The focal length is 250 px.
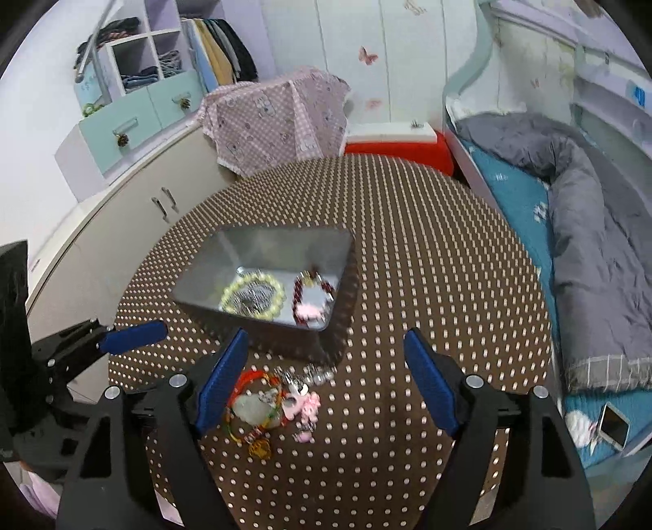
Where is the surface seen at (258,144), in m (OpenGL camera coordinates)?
(-0.309, 0.566, -1.046)

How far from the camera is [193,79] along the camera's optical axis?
881mm

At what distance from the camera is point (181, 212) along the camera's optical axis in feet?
2.96

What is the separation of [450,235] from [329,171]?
0.24m

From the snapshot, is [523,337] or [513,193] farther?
[513,193]

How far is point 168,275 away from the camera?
12.21 inches

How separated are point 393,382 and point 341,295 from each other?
0.08 meters

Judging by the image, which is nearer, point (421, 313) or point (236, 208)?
point (421, 313)

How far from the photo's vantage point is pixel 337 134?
129.6 cm

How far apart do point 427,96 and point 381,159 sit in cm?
140.7

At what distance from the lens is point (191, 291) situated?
0.694 ft

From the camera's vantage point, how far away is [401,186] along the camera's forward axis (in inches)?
13.70

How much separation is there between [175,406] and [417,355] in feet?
0.30

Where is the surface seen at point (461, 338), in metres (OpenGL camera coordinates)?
(0.117, -0.063, -0.188)

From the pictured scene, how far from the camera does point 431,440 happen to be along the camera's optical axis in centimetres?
13.9

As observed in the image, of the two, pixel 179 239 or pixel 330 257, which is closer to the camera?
pixel 330 257

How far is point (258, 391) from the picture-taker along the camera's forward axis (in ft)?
0.62

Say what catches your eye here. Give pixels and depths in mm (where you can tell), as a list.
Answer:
- pale yellow bead bracelet (253,299)
- dark red bead bracelet (311,297)
- round table (428,285): 231 mm
